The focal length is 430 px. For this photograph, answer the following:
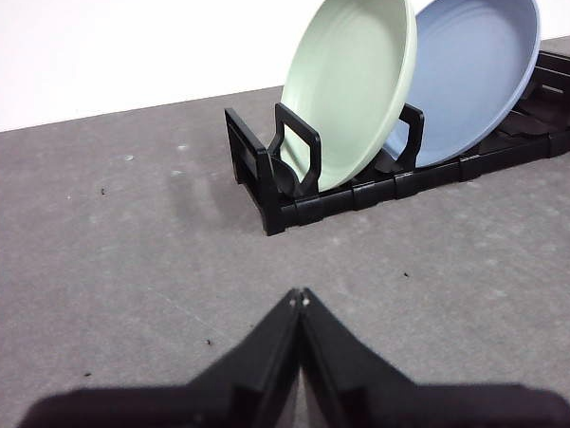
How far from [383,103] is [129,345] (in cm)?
25.6

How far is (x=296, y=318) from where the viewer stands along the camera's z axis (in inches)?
4.30

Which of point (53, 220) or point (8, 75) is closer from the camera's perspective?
point (53, 220)

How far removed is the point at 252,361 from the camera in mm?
87

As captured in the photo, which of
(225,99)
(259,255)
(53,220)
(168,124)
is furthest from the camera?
(225,99)

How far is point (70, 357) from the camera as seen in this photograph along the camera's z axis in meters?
0.27

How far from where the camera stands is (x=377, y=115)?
1.139 feet

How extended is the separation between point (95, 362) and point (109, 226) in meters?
0.16

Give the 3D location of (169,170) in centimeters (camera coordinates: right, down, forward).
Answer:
(-13.0, -4.9, 49.1)

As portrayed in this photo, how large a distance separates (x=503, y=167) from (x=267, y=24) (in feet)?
1.45

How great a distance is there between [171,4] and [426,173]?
0.46m

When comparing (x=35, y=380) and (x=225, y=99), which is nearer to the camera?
(x=35, y=380)

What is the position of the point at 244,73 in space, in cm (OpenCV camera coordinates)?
(-6.7, -23.3, 71.9)

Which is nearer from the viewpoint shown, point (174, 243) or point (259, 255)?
point (259, 255)

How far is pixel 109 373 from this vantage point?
0.26m

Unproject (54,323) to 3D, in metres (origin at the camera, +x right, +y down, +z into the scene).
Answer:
(-0.157, 0.075, 0.301)

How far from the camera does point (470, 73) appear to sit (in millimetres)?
416

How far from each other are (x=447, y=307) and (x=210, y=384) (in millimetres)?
238

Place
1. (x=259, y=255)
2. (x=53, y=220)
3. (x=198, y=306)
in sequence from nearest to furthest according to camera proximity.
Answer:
(x=198, y=306)
(x=259, y=255)
(x=53, y=220)

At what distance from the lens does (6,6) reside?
0.58m

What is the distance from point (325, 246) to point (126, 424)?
0.987ft

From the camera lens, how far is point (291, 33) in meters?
0.71

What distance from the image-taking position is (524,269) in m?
0.30
